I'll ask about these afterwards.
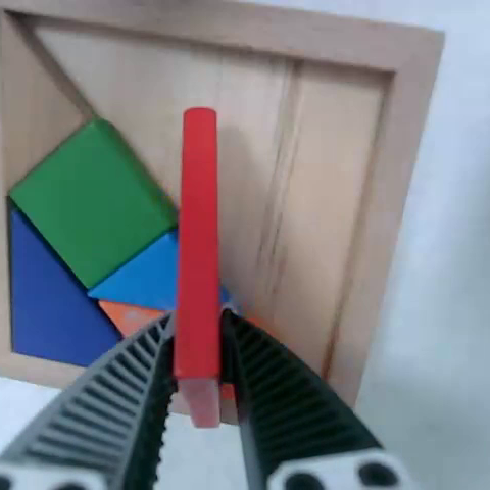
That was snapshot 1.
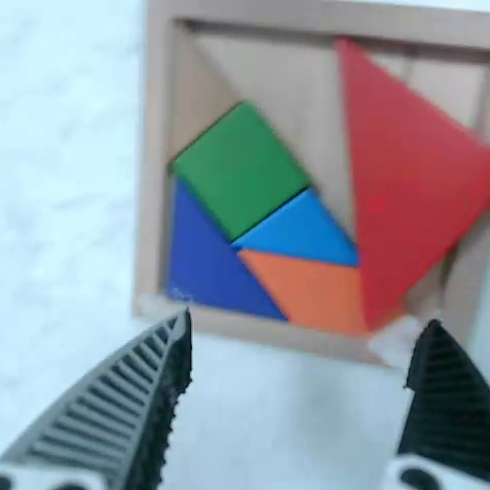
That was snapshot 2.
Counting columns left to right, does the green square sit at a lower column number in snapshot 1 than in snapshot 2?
yes
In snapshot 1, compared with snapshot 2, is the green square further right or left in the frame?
left
